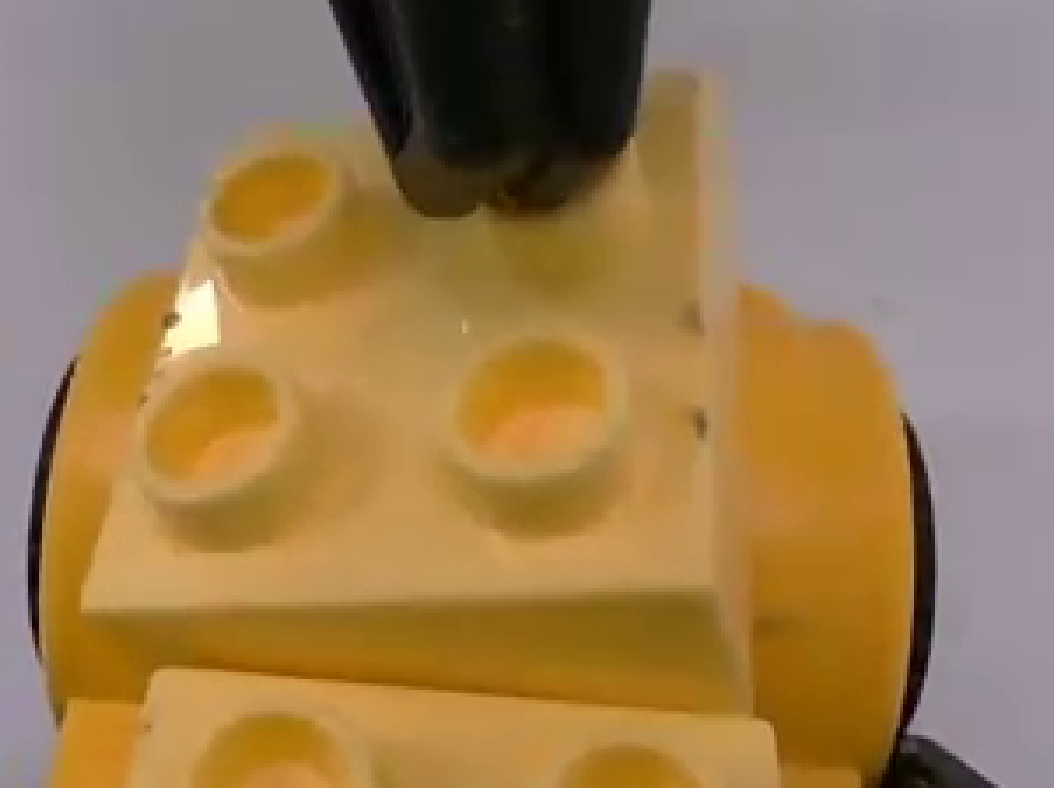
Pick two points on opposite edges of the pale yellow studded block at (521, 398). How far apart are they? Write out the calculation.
True span ≈ 3.3 cm
Edges: (141, 411), (729, 391)
Span in pixels = sqrt((729 - 141)^2 + (411 - 391)^2) = 588 px
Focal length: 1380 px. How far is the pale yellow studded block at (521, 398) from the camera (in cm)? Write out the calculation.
Distance from the camera = focal length * true span / span in pixels = 1380 * 3.3 / 588 = 7.7 cm
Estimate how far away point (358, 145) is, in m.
0.09
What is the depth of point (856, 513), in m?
0.08
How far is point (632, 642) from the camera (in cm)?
6.9
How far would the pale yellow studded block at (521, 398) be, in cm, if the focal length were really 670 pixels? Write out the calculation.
Distance from the camera = focal length * true span / span in pixels = 670 * 3.3 / 588 = 3.8 cm
